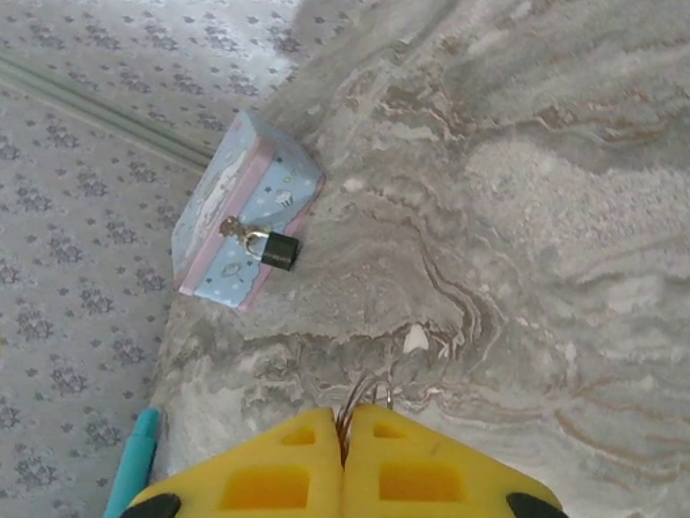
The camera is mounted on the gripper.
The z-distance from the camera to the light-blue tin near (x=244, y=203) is 49.0 centimetres.
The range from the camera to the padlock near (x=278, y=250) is 49.2 centimetres.
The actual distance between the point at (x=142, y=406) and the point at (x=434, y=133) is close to 60.5 centimetres.
